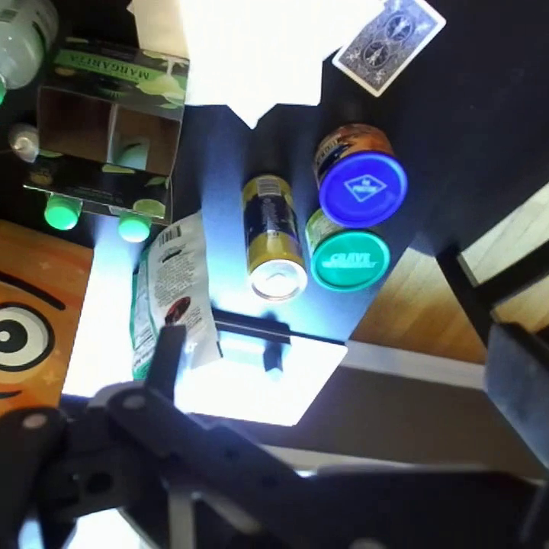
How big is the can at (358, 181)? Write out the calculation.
Physical span ≈ 10.5 cm
Opposite edges: (333, 132), (380, 222)
Span in the image = √((380 - 333)² + (222 - 132)²) = 102 px
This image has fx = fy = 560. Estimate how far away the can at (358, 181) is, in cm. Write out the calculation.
Distance from the camera = focal length · physical span / span in the image = 560 · 10.5 / 102 = 57.6 cm
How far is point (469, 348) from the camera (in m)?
2.06
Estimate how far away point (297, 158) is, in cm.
60.3
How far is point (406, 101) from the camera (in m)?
0.56
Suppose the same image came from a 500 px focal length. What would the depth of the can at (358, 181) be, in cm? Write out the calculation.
Distance from the camera = focal length · physical span / span in the image = 500 · 10.5 / 102 = 51.5 cm
